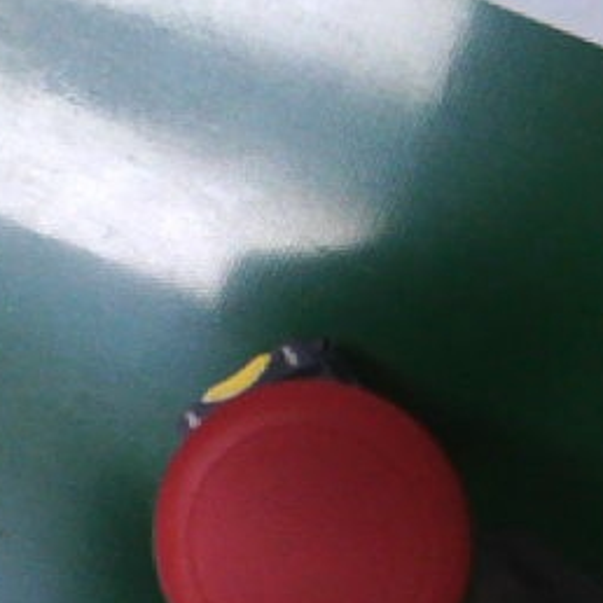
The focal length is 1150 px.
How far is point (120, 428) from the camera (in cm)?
21.7
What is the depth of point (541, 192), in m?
0.203
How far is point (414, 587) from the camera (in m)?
0.139
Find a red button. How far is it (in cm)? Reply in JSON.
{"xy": [309, 508], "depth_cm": 14.2}
